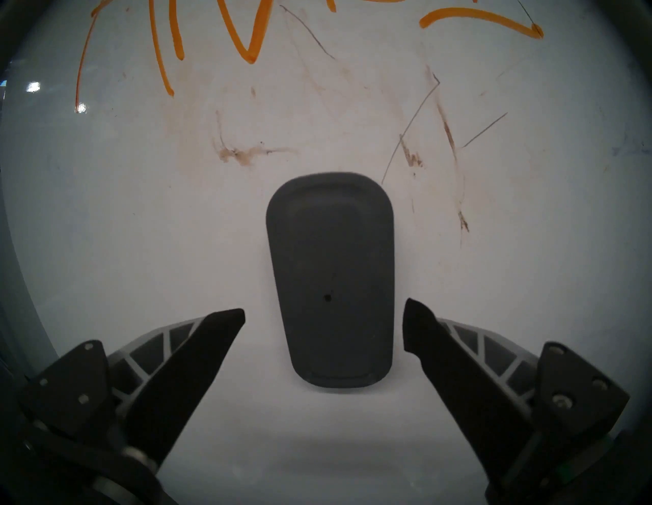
What is the depth value of the grey eraser located at [332, 279]? Measure in m.
=> 0.120 m
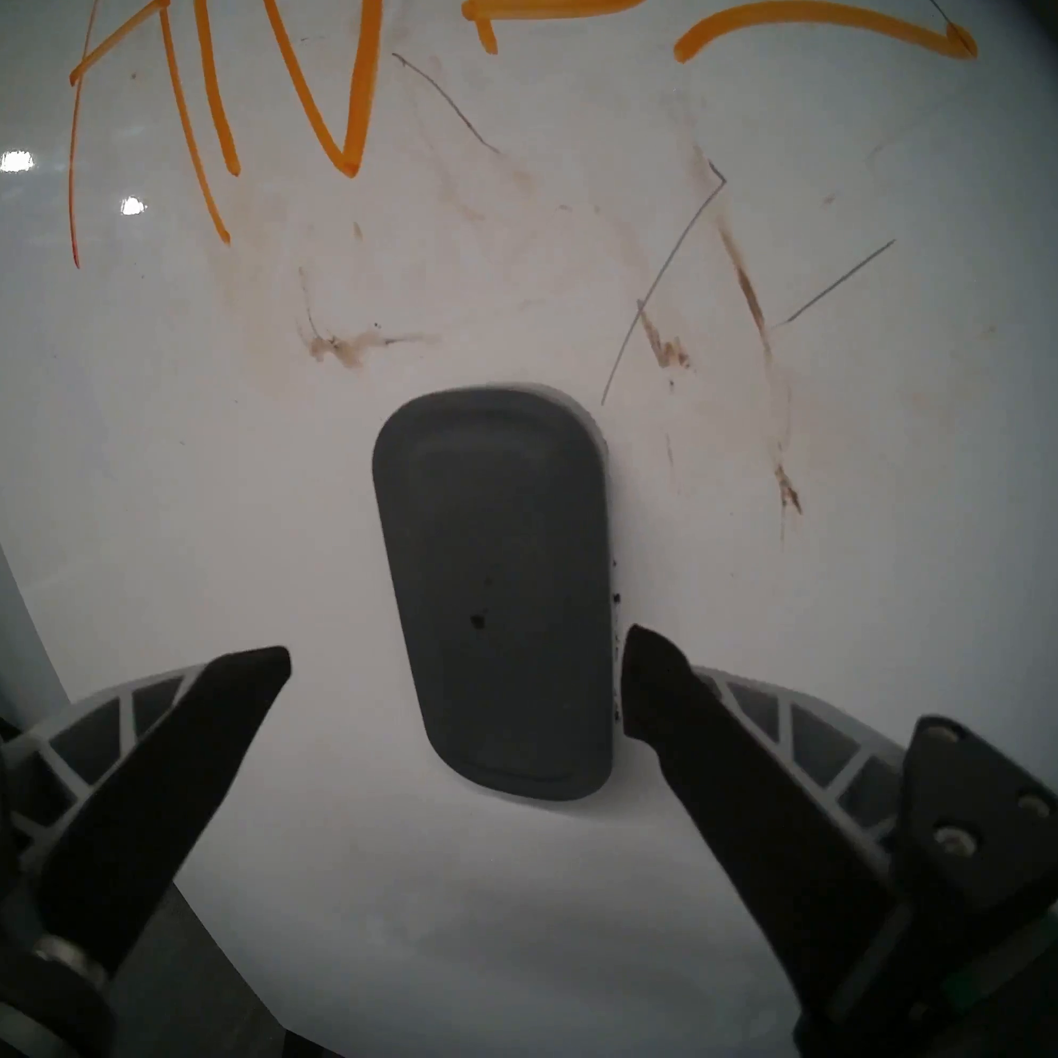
What is the depth value of the dark grey eraser located at [497, 591]? Measure in m.
=> 0.131 m
